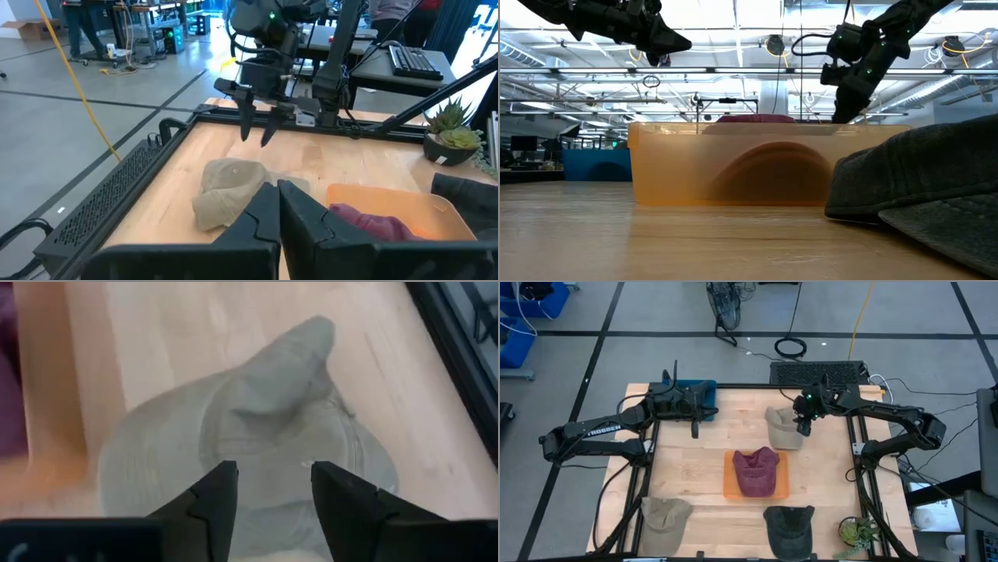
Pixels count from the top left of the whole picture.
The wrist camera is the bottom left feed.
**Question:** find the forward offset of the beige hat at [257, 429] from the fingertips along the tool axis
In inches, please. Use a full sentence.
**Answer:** The remaining forward travel before the fingers are even with the beige hat at [257, 429] is 3.5 in.

